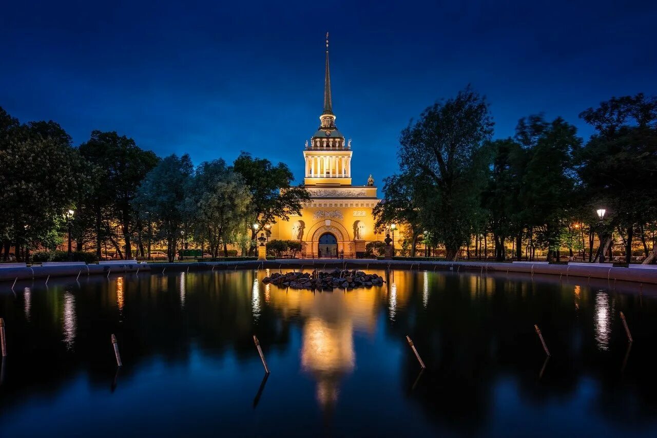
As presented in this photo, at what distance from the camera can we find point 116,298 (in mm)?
17922

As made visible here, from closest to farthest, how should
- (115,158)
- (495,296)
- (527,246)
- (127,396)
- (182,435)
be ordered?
(182,435)
(127,396)
(495,296)
(115,158)
(527,246)

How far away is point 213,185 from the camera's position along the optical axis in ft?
127

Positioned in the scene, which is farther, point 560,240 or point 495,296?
point 560,240

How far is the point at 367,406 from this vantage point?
675 cm

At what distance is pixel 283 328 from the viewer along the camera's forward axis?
11984mm

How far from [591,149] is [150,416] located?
107ft

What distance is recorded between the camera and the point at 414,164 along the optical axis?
36.1m

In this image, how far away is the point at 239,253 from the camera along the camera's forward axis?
50.8 m

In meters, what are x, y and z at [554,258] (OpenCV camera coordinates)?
(23.91, 4.13, 43.75)

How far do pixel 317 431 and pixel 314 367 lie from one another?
2.61 metres

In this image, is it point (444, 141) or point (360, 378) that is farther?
point (444, 141)

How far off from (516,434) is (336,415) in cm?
263

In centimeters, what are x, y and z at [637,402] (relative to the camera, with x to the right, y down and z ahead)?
(517, 306, 691)

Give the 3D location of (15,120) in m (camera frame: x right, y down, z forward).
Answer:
(-23.93, -7.50, 31.64)

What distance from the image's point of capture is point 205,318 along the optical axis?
13.6 meters

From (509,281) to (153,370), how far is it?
878 inches

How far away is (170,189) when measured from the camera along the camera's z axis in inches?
1544

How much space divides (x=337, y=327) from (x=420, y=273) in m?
20.3

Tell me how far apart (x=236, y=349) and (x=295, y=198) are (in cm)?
4358

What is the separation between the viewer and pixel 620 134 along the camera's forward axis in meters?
30.9

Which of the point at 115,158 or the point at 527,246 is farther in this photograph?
the point at 527,246

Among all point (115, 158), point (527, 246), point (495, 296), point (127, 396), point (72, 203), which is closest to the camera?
point (127, 396)
